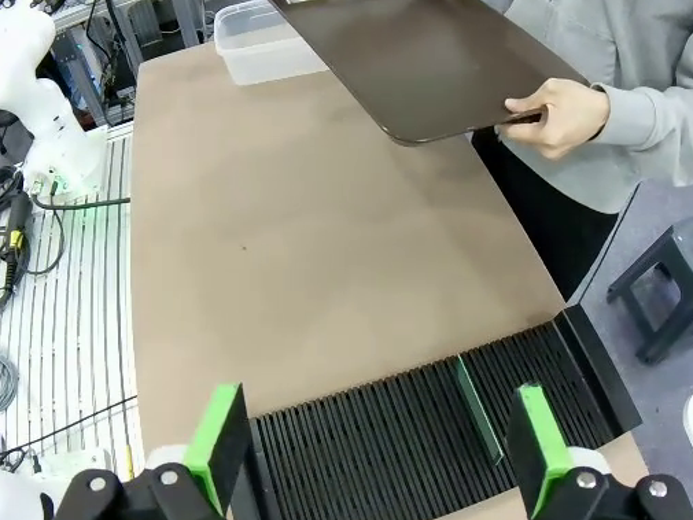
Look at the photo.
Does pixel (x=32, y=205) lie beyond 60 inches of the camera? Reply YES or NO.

NO

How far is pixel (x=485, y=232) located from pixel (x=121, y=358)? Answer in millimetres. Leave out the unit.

638

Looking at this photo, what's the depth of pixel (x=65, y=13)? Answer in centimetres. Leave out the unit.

157.7

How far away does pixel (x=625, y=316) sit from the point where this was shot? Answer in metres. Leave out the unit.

1.543

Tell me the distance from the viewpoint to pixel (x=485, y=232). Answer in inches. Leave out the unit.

28.0

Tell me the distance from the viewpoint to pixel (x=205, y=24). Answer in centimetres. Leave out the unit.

249.7

